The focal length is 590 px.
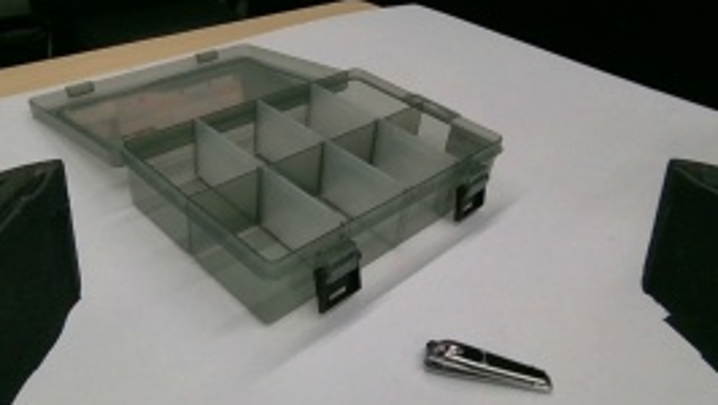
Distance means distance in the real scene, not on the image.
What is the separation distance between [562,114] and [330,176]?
26.5 cm

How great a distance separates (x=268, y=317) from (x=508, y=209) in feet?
0.610

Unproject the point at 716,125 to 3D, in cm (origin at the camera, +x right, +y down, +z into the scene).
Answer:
(32.3, -7.0, 54.5)

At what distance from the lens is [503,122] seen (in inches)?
19.34

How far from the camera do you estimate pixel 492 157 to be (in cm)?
37.1

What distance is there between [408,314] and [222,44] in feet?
1.295

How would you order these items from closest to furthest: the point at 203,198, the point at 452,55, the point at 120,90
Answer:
the point at 203,198 < the point at 120,90 < the point at 452,55

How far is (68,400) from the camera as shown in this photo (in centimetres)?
22.9

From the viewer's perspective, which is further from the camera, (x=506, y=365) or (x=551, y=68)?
(x=551, y=68)

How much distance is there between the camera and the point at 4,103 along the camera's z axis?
1.331ft

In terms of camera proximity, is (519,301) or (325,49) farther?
(325,49)

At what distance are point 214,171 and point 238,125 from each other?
0.138 ft

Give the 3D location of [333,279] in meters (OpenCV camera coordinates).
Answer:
(-0.013, 0.036, 0.277)

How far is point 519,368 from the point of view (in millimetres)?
269

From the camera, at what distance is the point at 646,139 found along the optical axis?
0.501 meters

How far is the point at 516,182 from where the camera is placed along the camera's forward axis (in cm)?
41.5

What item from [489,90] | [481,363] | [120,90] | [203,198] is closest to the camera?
[481,363]

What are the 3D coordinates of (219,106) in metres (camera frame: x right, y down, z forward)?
(-0.106, -0.073, 0.436)

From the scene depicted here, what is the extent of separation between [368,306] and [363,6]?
56.4cm

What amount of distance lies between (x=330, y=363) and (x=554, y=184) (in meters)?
0.232

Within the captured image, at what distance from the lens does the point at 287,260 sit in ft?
0.840

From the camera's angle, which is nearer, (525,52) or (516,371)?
(516,371)

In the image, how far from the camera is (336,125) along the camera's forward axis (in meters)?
0.404
